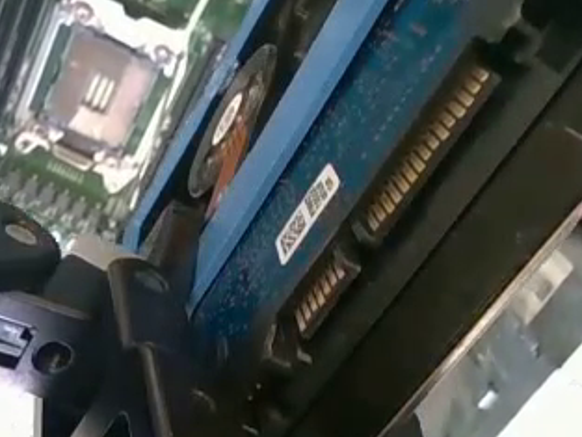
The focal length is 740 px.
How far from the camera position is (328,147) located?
4.35 inches

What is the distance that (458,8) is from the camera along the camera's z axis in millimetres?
97

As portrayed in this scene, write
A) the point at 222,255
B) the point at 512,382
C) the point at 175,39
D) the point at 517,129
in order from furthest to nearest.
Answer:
the point at 175,39
the point at 512,382
the point at 222,255
the point at 517,129

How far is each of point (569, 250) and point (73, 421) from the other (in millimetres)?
332

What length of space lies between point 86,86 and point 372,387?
361mm

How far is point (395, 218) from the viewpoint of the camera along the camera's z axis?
0.096 meters

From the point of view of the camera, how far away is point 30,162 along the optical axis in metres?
0.436

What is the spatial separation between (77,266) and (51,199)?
13.77 inches

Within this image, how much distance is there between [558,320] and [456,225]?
30.4 cm

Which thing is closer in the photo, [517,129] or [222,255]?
[517,129]

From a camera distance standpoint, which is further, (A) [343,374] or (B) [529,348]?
(B) [529,348]

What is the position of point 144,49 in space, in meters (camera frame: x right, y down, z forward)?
(-0.083, -0.094, 0.418)

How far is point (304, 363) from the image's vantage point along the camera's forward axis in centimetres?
10.1

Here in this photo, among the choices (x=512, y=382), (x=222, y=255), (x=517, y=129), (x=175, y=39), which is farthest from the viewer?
(x=175, y=39)

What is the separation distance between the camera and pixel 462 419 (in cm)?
39.9

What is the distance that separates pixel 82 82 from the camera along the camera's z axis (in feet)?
1.383

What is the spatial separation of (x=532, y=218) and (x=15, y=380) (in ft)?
0.239

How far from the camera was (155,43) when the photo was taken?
418mm

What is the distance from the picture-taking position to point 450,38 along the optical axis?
95 millimetres

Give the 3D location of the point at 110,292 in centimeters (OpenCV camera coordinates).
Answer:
(-2.7, 1.1, 10.9)

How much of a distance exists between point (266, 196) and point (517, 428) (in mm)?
291

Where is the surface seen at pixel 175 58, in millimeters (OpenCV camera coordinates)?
(-65, -89, 422)

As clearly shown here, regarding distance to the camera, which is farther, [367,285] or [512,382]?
[512,382]
